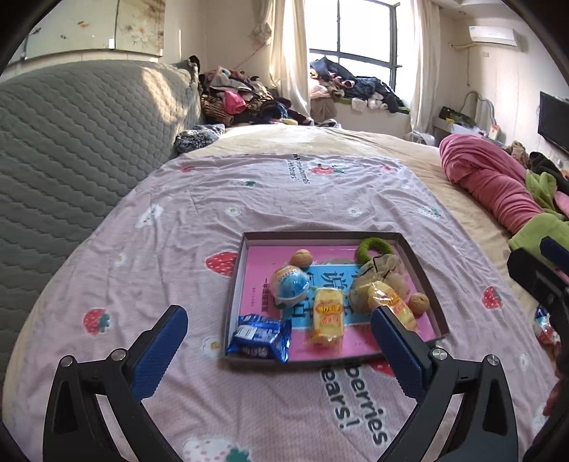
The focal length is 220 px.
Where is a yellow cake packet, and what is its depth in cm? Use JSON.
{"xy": [328, 317], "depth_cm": 26.1}
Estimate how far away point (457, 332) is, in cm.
24.1
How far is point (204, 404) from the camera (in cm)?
19.0
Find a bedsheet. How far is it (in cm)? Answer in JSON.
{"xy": [285, 199], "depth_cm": 51.1}
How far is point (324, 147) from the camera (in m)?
0.951
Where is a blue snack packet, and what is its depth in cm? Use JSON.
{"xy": [261, 337], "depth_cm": 23.2}
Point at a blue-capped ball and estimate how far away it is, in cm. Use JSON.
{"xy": [290, 286], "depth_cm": 27.1}
